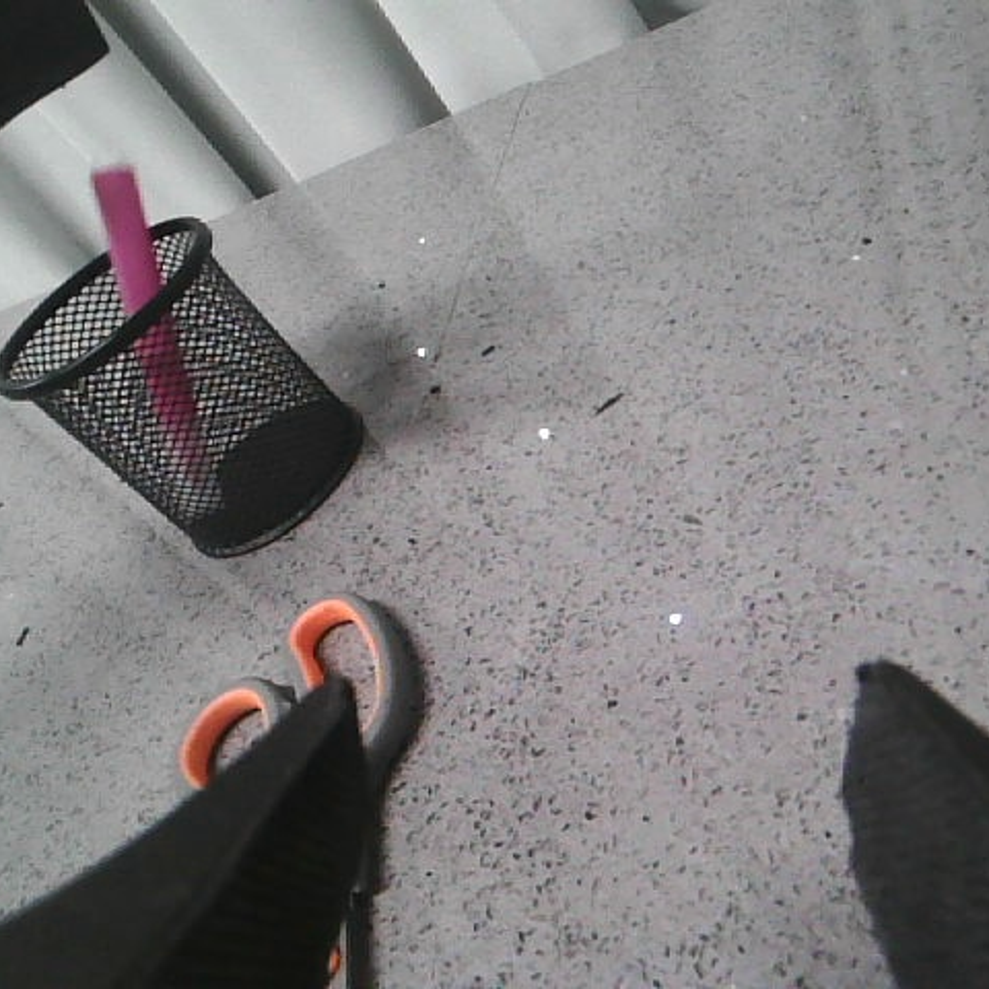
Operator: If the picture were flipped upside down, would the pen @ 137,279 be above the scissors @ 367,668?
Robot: no
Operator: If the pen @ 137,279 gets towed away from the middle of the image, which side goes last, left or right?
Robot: right
